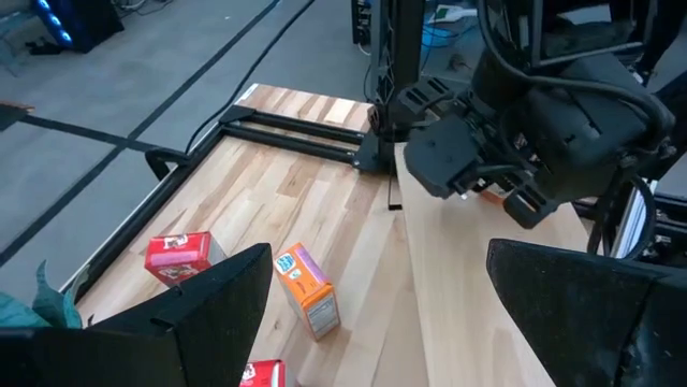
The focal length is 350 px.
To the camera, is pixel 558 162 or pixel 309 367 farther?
pixel 309 367

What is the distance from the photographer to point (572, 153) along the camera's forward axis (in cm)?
22.0

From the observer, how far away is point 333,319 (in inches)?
17.52

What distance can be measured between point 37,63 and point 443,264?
354.2 cm

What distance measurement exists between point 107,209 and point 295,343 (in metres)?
1.672

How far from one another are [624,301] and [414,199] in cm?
35.9

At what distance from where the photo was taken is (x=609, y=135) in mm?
214

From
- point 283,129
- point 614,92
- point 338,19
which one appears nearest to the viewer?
point 614,92

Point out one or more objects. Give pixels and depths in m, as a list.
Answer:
- board (462,281): 0.350 m
- red box (176,256): 0.412 m
- orange box (309,290): 0.377 m

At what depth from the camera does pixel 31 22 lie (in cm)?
268.4

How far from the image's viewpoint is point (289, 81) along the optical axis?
91.31 inches

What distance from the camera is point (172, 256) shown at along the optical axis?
41.2 centimetres

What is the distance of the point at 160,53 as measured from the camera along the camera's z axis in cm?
268.1

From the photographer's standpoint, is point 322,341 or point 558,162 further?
point 322,341

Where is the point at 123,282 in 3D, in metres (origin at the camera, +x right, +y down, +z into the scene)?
(-0.342, 0.132, 0.528)

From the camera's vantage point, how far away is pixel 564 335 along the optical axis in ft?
0.247

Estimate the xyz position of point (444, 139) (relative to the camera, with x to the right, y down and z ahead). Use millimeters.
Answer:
(86, -50, 306)

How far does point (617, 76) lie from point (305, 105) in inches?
25.11
